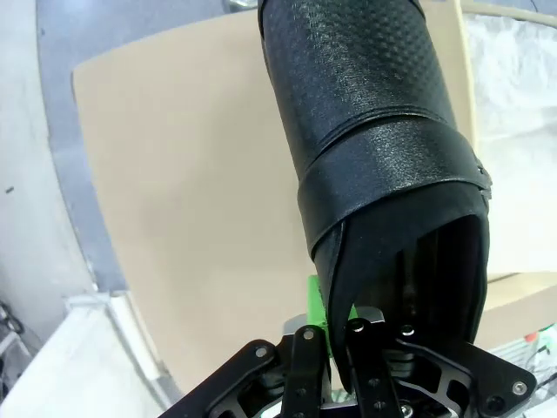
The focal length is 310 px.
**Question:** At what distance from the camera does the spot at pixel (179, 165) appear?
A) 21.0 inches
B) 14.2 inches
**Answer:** B

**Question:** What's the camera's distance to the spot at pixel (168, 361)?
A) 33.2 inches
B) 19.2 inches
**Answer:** B

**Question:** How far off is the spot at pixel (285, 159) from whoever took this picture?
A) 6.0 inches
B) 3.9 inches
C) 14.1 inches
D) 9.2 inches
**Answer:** C

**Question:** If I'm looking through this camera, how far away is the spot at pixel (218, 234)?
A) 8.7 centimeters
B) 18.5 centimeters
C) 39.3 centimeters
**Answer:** C

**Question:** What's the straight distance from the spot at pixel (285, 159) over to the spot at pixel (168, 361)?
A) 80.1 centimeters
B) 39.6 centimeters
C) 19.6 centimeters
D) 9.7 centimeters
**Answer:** B

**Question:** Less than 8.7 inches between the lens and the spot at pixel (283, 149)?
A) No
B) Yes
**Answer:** A

